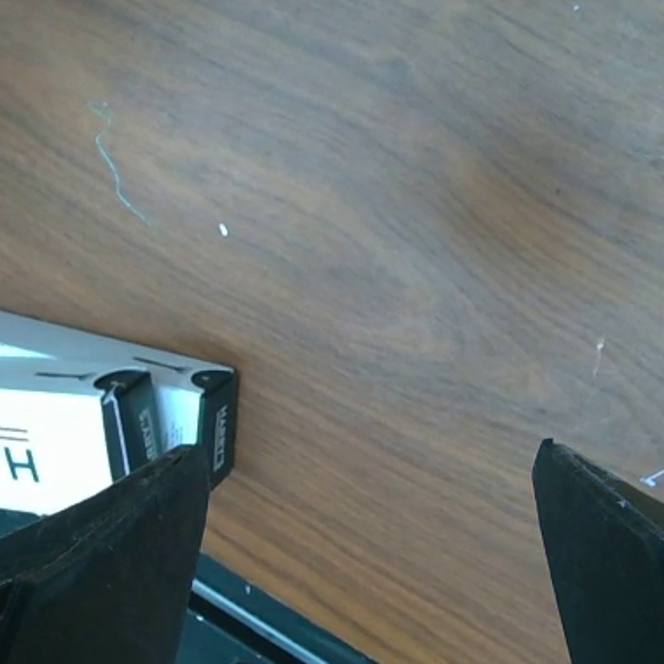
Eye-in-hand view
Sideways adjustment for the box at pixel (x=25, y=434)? left by 0.138 metres
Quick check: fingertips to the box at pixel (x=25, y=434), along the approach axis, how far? about 0.073 metres
